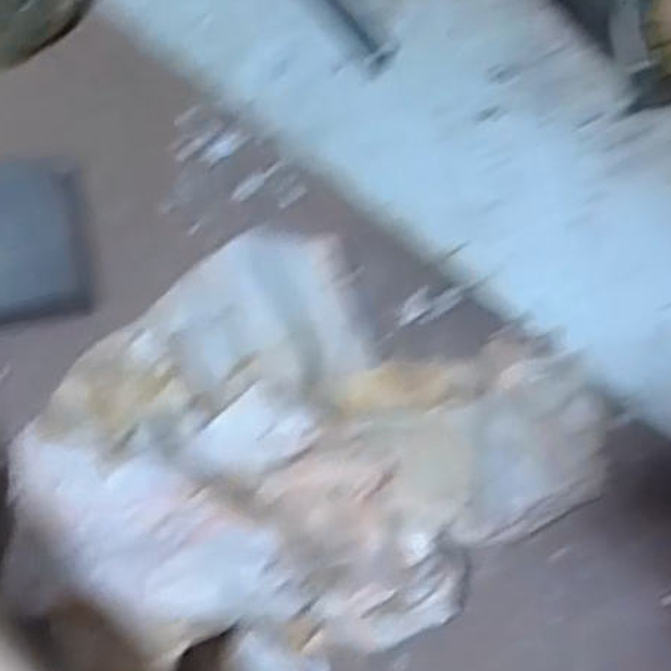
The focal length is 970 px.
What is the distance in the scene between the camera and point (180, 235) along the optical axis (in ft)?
1.47

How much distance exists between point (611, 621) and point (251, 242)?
218 mm

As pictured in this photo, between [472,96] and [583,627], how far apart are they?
0.850 feet

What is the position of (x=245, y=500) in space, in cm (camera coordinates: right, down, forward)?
(-3.3, 6.1, 36.1)

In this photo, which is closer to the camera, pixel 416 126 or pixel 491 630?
pixel 491 630

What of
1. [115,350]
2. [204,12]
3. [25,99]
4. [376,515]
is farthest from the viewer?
[204,12]

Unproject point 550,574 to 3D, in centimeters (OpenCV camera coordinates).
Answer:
(8.9, 9.8, 39.5)

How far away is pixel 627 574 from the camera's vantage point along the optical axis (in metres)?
0.40

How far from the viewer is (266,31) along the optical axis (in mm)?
507

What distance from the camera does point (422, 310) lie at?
0.43 m

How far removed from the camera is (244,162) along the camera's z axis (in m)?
0.46

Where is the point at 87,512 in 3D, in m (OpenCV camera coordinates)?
(-0.092, 0.066, 0.363)

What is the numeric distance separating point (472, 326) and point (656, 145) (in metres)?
0.13

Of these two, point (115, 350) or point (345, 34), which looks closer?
point (115, 350)

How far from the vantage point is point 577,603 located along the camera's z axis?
1.286 ft

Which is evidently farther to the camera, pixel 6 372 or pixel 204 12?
pixel 204 12

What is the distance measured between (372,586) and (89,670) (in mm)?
103

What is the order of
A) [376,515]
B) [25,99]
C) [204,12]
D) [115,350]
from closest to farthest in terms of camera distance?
[376,515] < [115,350] < [25,99] < [204,12]

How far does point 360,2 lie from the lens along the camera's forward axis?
50.7 cm

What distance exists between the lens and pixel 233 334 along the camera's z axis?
0.41 meters

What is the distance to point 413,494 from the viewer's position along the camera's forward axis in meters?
0.37

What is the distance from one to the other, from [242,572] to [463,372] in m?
0.13

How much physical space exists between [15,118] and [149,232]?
0.09m
